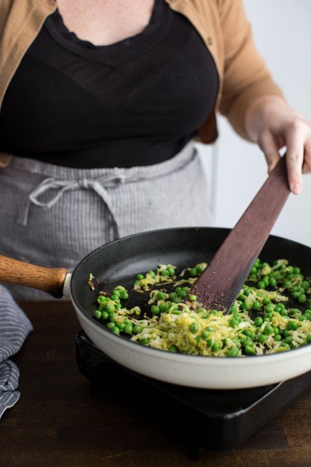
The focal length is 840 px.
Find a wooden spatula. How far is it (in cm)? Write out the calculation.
Position in the image: (243, 245)
Endpoints: (205, 307), (284, 156)
Apparent size = sqrt((284 - 205)**2 + (307 - 156)**2) = 170 px
Real size ~ 23.7 cm
Depth = focal length * real size / apparent size = 840 * 23.7 / 170 = 117.1 cm
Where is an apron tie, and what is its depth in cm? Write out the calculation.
Position in the image: (72, 185)
Endpoints: (28, 198), (124, 179)
Apparent size = sqrt((124 - 28)**2 + (198 - 179)**2) = 98 px
Real size ~ 16.9 cm
Depth = focal length * real size / apparent size = 840 * 16.9 / 98 = 144.9 cm
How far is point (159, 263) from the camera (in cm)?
128.5
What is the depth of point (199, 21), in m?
1.479
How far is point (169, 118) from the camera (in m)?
1.472
